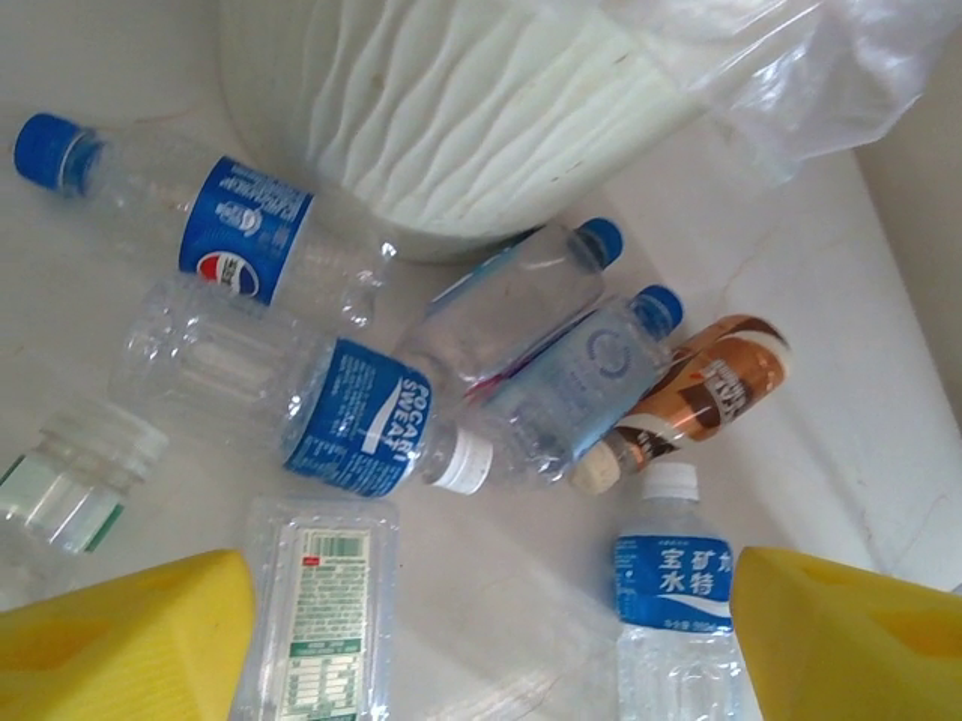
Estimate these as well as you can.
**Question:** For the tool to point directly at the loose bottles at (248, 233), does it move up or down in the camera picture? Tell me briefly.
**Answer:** Up in the wrist-cam view.

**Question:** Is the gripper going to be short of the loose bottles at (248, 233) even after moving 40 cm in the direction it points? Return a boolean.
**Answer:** False

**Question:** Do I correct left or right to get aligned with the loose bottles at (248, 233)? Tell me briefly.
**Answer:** Going by the photo, left.

